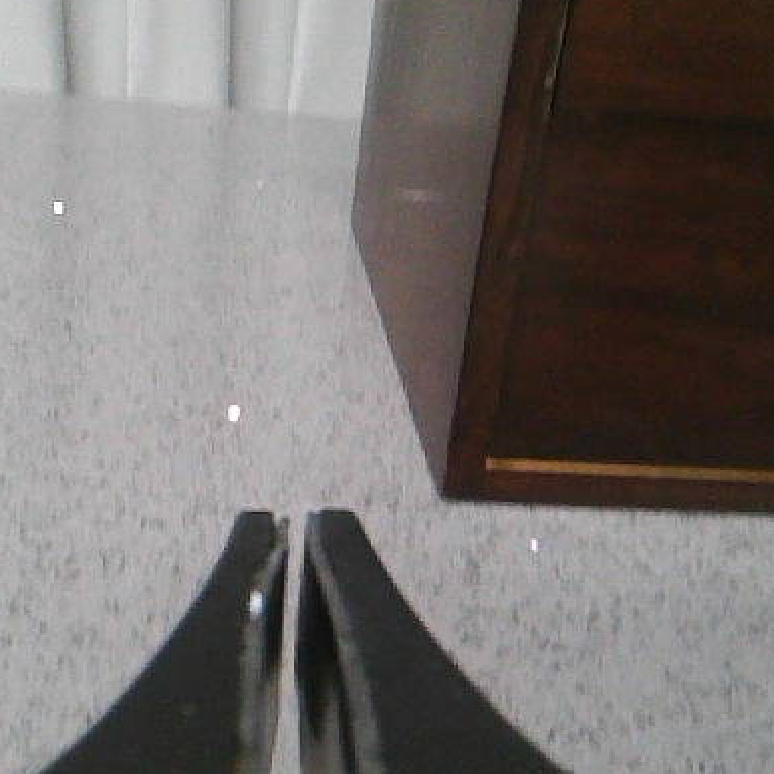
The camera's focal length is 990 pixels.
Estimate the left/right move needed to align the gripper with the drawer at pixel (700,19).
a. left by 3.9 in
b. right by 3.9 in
b.
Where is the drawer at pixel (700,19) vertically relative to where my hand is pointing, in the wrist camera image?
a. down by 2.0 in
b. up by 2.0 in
b.
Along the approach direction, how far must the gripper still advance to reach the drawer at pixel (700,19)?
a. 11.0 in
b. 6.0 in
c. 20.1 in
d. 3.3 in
b.
